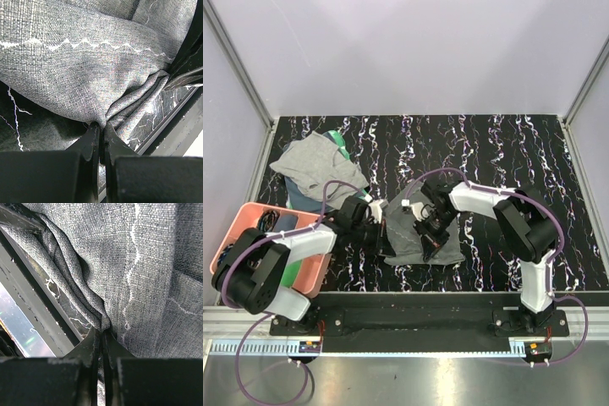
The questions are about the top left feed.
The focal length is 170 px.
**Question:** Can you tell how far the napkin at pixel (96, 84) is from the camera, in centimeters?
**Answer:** 12.9 cm

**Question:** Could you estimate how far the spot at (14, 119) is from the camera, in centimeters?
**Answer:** 11.8 cm

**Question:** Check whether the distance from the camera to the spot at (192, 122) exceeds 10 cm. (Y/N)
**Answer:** Y

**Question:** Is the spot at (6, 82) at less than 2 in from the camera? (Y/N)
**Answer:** N

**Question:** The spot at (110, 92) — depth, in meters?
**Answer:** 0.140 m

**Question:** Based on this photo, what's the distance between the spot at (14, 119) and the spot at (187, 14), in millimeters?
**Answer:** 225 mm

